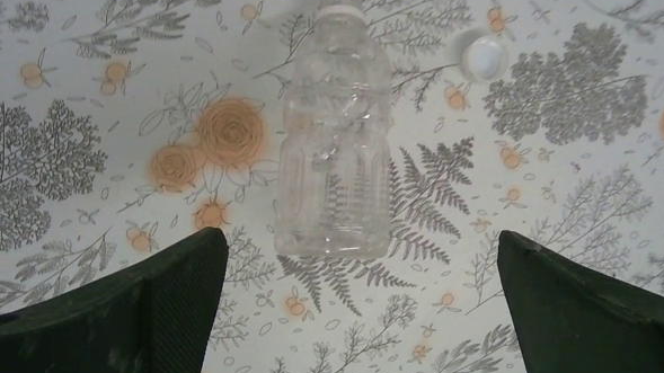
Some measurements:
Could you estimate how far the loose cap is from the fingertips of the gripper? Reply in plain English. The loose cap sits 0.202m from the gripper's fingertips.
